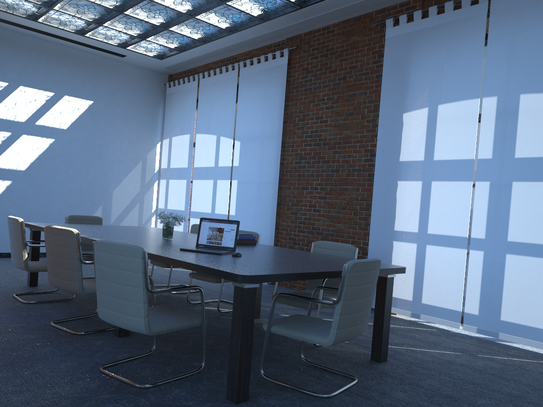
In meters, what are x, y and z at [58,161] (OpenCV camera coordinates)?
(-4.03, -1.15, 8.89)

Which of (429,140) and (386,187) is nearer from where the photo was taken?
(429,140)

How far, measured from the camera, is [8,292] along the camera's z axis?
5569 mm

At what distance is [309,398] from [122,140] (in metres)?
7.97

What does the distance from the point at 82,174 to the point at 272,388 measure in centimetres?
739

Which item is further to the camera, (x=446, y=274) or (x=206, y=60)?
(x=206, y=60)

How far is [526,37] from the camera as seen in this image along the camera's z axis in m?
4.85

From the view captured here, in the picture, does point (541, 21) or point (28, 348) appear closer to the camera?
point (28, 348)

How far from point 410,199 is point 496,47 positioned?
1889 millimetres

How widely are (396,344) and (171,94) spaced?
7552 mm

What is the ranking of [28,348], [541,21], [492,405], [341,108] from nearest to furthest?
[492,405], [28,348], [541,21], [341,108]

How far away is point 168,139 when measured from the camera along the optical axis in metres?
10.1

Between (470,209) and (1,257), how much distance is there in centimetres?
772

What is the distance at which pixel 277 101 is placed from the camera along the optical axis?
760cm

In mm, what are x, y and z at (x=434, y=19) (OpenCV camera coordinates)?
(1946, -2431, 5626)

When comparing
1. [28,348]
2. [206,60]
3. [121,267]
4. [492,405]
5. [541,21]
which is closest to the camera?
[121,267]

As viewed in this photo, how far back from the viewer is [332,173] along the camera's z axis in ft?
22.3

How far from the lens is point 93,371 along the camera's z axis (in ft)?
10.7

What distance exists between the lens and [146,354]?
363 cm

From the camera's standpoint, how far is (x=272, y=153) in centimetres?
763

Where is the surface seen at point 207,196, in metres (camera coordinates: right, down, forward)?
(-1.21, -0.48, 8.92)

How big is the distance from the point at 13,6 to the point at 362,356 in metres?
7.23

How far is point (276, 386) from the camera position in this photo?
3227mm
